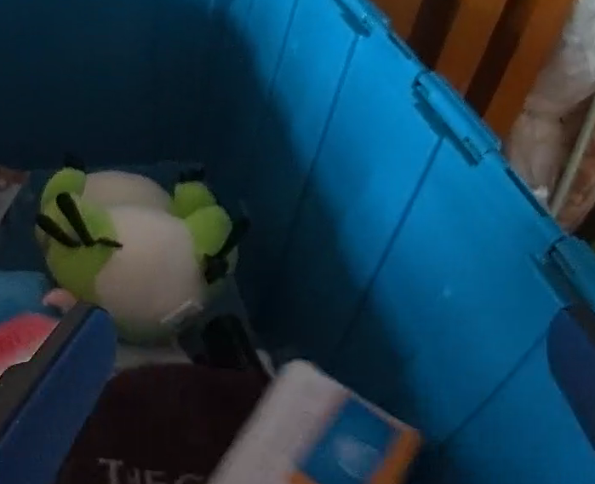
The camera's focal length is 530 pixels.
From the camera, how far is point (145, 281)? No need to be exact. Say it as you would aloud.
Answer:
Three hundred twelve millimetres.
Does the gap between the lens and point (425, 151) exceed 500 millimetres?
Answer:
No.
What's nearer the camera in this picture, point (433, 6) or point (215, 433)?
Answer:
Point (215, 433).
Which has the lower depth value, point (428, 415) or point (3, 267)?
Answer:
Point (428, 415).
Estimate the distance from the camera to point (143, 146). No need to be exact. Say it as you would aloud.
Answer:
Five hundred forty-six millimetres.
